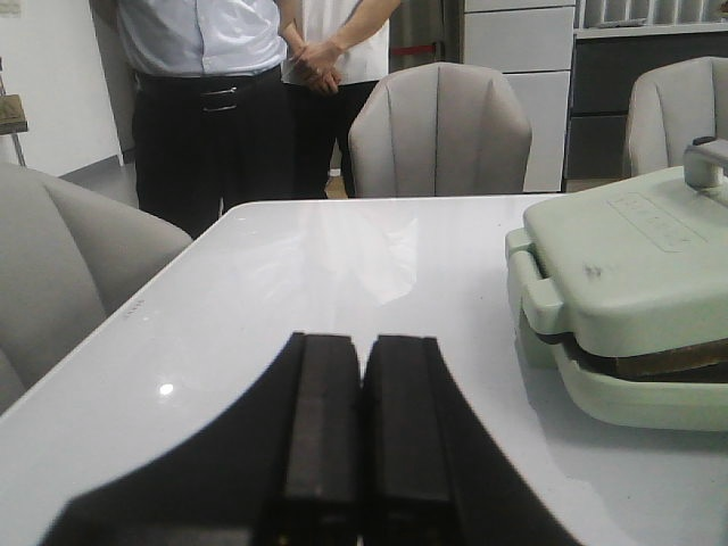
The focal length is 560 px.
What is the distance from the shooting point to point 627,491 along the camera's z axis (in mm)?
333

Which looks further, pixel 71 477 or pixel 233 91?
pixel 233 91

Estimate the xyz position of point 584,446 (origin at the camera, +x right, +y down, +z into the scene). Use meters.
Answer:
(0.144, 0.131, 0.370)

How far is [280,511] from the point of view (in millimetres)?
72

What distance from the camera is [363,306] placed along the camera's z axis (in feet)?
1.922

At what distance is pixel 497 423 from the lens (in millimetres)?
397

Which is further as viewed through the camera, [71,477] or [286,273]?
[286,273]

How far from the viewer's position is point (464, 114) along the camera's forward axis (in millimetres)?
1539

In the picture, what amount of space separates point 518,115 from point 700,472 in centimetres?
123.0

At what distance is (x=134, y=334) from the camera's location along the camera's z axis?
0.556m

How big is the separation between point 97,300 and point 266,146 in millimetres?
839

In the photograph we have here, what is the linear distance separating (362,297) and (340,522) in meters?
0.535

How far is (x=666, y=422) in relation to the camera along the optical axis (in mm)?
339

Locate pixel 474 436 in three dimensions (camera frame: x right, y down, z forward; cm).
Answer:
(1.6, 2.8, 8.4)

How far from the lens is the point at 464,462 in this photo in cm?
7.8

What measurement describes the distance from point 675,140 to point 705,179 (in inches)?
37.50

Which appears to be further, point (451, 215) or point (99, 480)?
point (451, 215)

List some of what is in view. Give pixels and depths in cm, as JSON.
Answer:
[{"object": "white desk", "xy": [341, 296], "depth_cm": 61.2}]
